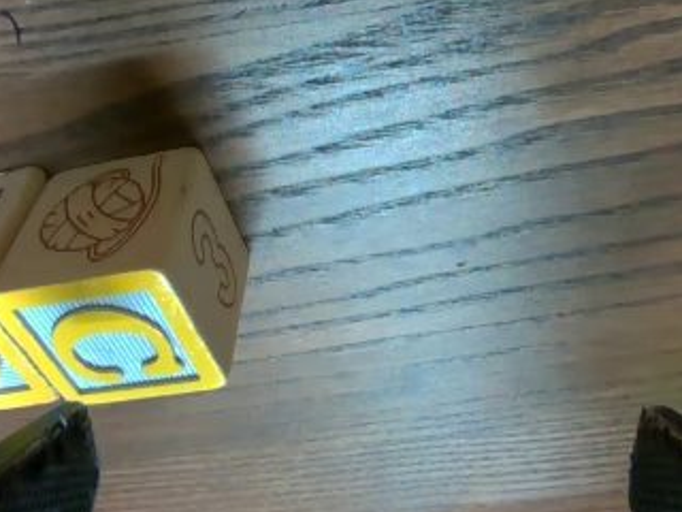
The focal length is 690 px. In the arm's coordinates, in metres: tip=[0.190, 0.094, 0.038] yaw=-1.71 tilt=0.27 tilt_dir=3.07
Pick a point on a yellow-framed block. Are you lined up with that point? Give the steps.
Yellow-framed block: at (103, 329)
Where the gripper would land: (357, 211)
Error right in the image ~ -0.039 m
Error up in the image ~ 0.003 m
Image right, in the arm's axes = (cos(yaw), sin(yaw)) = (cos(-1.71), sin(-1.71)) = (-0.139, -0.990)
Image up, in the arm's axes = (-sin(yaw), cos(yaw)) = (0.990, -0.139)
Move = error right * image right + error up * image up = -0.039 * (-0.139, -0.990) + 0.003 * (0.990, -0.139) = (0.008, 0.038) m
Goal = tip + move = (0.190, 0.094) + (0.008, 0.038) = (0.198, 0.132) m
Length of the move = sqrt(0.008**2 + 0.038**2) = 0.039 m
Lined up (within 0.02 m)? 0.039 >= 0.02, so no
